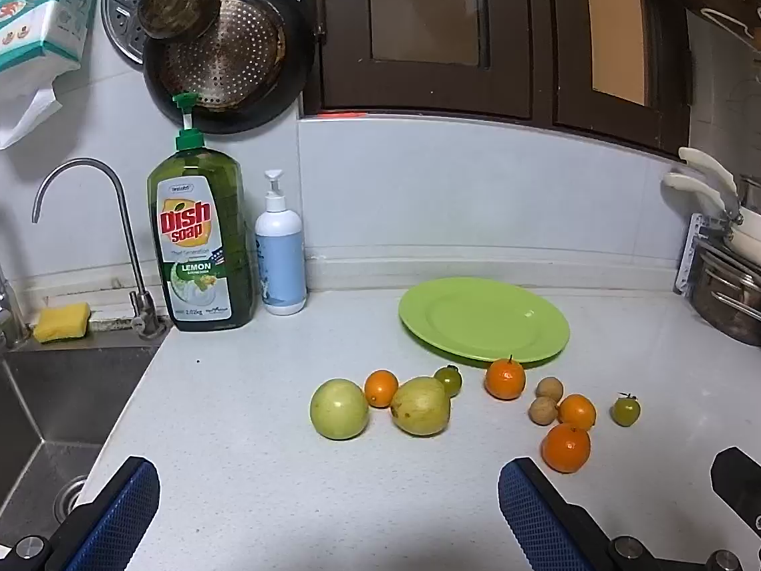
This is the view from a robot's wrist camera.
depth check: the green dish soap bottle @ <194, 192> vs the large green fruit @ <420, 407>, which is farther
green dish soap bottle
depth check: the big green fruit @ <339, 407> vs the yellow sponge @ <67, 322>, which is farther
yellow sponge
Any idea how wide the big green fruit @ <339, 407> is in cm? Digits only.
4.8
